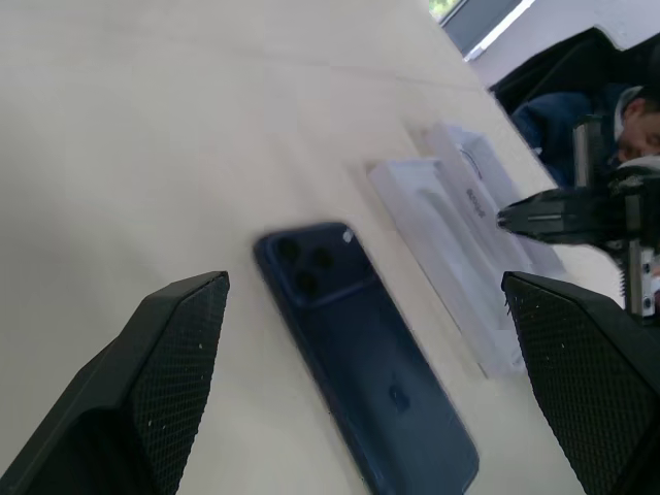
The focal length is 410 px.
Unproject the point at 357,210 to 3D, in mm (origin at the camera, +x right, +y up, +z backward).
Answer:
(17, 26, -263)

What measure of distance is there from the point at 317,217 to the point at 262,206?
37 millimetres

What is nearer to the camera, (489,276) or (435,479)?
(435,479)

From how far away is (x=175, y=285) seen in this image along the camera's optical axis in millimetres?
86

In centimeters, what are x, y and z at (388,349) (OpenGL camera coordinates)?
(3.0, -5.1, -21.2)

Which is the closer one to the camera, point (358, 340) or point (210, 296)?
point (210, 296)

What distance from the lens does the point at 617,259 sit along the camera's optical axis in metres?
0.23

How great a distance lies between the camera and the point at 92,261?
14.3 cm

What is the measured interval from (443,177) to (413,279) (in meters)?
0.13

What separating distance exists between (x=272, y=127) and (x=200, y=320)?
0.618 ft

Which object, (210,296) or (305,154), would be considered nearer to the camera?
(210,296)

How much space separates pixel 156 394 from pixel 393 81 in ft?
1.33

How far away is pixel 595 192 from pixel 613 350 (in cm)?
19.9

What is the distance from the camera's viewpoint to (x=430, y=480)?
0.18m

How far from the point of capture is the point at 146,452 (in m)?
0.06

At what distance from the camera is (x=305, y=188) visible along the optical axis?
24.0cm

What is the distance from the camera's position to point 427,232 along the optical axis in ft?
0.95

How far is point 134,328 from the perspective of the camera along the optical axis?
0.07 meters

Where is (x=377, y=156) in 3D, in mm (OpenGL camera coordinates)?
(36, 74, -316)

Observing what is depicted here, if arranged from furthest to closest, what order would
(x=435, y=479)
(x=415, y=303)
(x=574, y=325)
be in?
(x=415, y=303) > (x=435, y=479) > (x=574, y=325)

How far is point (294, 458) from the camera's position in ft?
0.51

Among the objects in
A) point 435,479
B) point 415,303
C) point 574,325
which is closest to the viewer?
point 574,325

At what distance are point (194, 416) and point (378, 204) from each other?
22.1 centimetres
